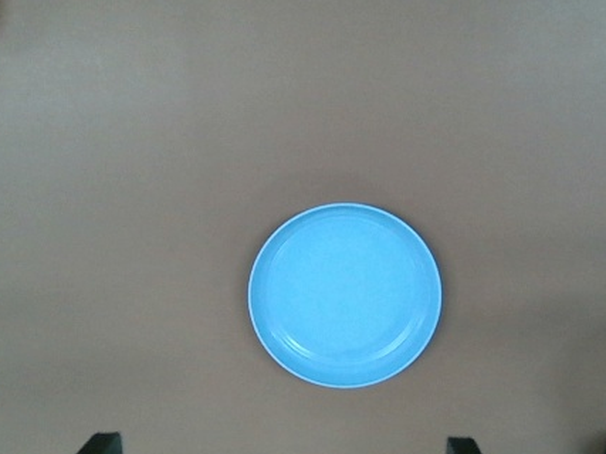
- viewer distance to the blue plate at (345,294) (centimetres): 57
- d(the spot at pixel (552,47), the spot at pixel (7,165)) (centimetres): 56
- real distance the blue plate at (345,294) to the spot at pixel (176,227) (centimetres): 19
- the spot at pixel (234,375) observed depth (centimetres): 60
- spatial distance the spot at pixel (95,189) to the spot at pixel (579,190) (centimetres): 50
